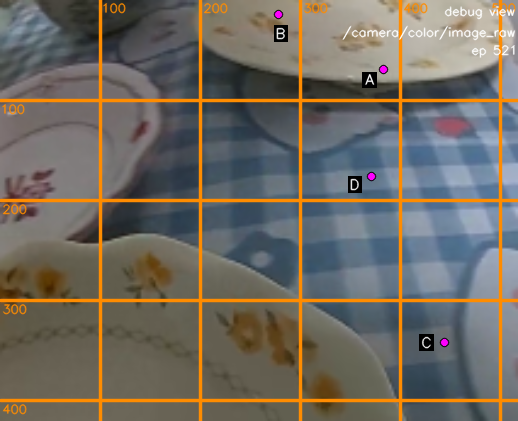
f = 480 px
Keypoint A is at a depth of 230 millimetres.
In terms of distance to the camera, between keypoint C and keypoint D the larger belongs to keypoint D.
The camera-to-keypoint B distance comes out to 339 millimetres.
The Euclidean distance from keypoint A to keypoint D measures 56 millimetres.
